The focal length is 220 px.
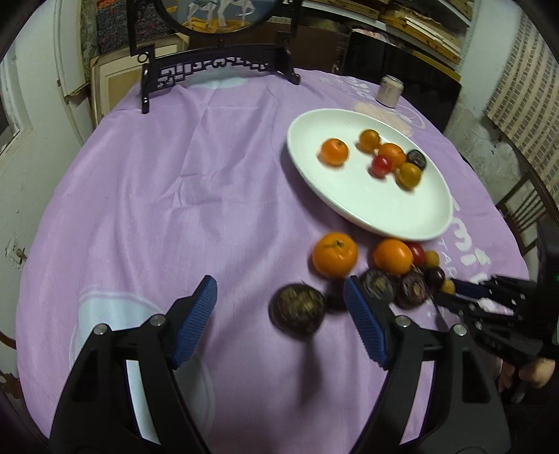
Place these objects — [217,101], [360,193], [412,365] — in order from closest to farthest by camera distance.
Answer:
1. [412,365]
2. [360,193]
3. [217,101]

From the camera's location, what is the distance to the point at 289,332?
145 millimetres

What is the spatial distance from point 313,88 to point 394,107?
25.5 centimetres

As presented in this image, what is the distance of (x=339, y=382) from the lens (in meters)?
0.131

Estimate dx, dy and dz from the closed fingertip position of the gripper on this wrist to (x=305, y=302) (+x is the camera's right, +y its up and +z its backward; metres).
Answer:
(0.019, -0.024, -0.017)

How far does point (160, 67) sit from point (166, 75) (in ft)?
0.098

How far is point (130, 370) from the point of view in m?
0.106

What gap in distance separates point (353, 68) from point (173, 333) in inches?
128.25

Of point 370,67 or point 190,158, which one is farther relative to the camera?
point 370,67

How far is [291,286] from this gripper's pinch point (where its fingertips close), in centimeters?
3.3

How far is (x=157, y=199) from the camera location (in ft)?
0.673

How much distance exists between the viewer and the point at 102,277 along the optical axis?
145 mm

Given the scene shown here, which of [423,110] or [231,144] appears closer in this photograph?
[231,144]

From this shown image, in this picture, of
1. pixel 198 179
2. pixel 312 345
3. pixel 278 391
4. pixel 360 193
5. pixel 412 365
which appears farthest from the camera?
pixel 360 193

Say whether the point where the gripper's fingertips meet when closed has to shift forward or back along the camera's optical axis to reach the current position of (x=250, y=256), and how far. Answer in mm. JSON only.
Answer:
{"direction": "forward", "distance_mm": 53}

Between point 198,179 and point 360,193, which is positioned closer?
point 198,179

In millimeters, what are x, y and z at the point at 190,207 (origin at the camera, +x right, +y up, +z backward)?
(-90, 14, -205)

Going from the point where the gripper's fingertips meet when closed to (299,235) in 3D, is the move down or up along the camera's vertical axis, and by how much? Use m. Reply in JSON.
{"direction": "up", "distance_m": 0.022}

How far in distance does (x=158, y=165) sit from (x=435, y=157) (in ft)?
1.684

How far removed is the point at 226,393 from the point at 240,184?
0.201 metres

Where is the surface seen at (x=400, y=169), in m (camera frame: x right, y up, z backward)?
(0.172, 0.073, -0.263)

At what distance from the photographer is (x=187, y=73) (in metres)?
0.370

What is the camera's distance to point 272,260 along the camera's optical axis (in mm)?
183

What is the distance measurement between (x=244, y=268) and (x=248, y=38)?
46.65 inches

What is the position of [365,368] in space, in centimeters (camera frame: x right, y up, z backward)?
(7.2, -12.2, -13.7)

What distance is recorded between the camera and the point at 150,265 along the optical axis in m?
0.162

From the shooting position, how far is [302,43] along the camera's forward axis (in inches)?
33.81
